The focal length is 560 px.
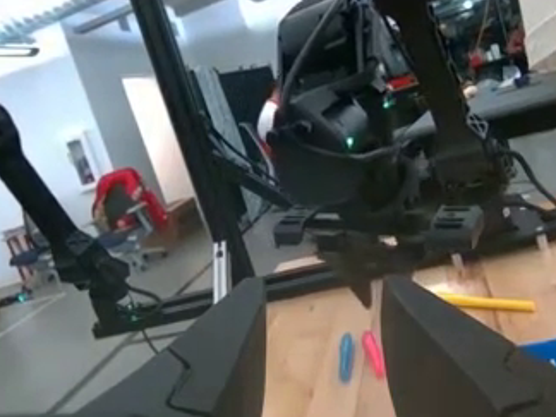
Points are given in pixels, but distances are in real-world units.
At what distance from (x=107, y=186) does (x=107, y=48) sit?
1.272 metres

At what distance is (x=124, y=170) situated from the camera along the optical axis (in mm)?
5208

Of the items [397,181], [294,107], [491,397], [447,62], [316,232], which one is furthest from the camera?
[447,62]

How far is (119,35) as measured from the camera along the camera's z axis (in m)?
5.177

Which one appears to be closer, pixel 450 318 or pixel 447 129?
pixel 450 318

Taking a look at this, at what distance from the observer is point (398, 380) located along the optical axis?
0.095 metres

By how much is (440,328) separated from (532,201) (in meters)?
0.790

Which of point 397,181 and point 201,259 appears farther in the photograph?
point 201,259

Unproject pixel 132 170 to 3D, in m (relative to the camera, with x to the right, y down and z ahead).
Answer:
(-1.370, -0.356, 5.247)

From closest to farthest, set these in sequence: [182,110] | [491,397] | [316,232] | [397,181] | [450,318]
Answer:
[491,397] → [450,318] → [397,181] → [316,232] → [182,110]

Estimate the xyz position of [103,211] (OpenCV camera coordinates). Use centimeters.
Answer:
(-163.2, 3.2, 519.9)

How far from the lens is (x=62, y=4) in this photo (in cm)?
447.8

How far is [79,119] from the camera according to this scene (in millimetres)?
5038

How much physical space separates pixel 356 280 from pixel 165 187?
16.580 feet

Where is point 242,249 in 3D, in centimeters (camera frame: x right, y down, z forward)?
(-5.2, 6.1, 82.3)

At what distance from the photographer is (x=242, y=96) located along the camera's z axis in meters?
4.841

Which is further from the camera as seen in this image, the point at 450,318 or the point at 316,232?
the point at 316,232

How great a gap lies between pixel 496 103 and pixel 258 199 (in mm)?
535

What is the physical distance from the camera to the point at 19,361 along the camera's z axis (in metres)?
3.625

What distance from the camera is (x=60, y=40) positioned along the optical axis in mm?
4922

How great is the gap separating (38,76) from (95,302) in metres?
4.594

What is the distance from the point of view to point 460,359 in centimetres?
7.4

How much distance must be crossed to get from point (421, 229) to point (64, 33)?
514.7cm
